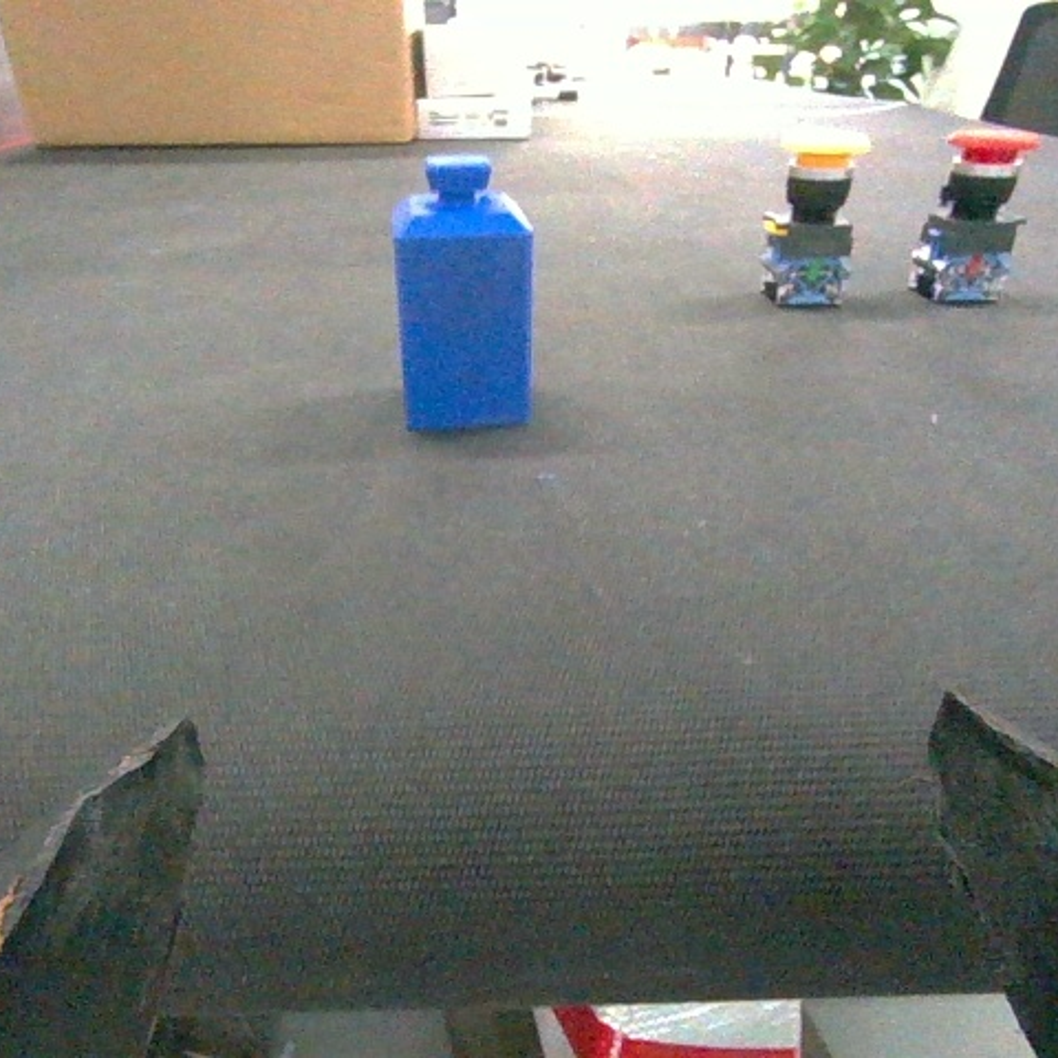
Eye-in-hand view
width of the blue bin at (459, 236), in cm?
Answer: About 4.5 centimeters
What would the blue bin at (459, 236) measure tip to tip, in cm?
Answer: About 9.2 centimeters
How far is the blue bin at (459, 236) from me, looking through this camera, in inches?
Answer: About 11.4 inches
